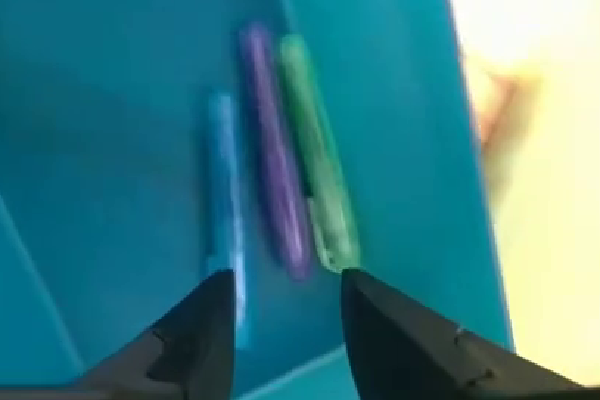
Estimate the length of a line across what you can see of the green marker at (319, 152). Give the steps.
Physical span ≈ 1.3 cm
Endpoints: (299, 157), (336, 149)
Apparent span = √((336 - 299)² + (157 - 149)²) = 38 px
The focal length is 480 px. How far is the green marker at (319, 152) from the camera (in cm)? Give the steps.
Depth = focal length × physical span / apparent span = 480 × 1.3 / 38 = 16.4 cm
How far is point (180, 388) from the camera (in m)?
0.057
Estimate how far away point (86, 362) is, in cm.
16.5
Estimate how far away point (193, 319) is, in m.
0.078
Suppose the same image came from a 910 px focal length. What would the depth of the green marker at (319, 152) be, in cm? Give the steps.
Depth = focal length × physical span / apparent span = 910 × 1.3 / 38 = 31.1 cm
